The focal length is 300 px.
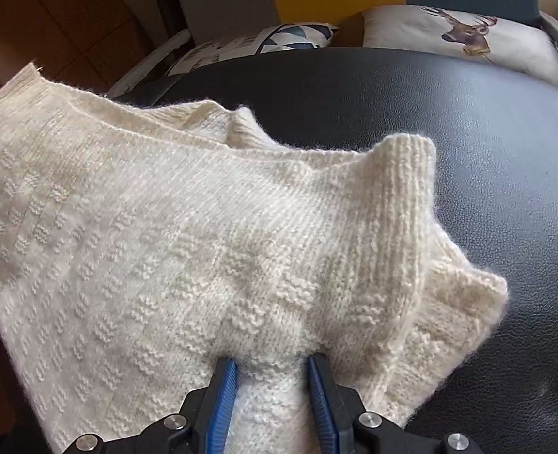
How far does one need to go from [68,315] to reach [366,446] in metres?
0.181

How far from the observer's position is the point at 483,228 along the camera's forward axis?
0.430ft

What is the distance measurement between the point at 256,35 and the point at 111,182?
68.4 centimetres

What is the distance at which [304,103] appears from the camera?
0.807ft

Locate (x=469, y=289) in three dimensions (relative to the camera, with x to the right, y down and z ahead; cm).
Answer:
(8.4, 2.3, 11.0)

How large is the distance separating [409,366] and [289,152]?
0.148 m

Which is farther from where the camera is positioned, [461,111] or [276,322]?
[461,111]

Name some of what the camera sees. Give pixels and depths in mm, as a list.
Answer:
- cream knitted sweater (161, 256): 157 mm

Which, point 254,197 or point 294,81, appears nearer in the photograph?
point 254,197

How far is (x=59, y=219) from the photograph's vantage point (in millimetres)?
181

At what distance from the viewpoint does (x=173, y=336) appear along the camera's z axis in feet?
0.430

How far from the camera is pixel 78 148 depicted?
0.200m

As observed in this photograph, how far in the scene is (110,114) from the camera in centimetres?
22.5

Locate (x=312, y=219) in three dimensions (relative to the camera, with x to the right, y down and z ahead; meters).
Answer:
(0.017, -0.004, 0.156)

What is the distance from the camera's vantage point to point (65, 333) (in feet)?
0.472

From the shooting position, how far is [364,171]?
157mm

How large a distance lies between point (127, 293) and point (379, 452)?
0.145m

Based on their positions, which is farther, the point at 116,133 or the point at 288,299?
the point at 116,133
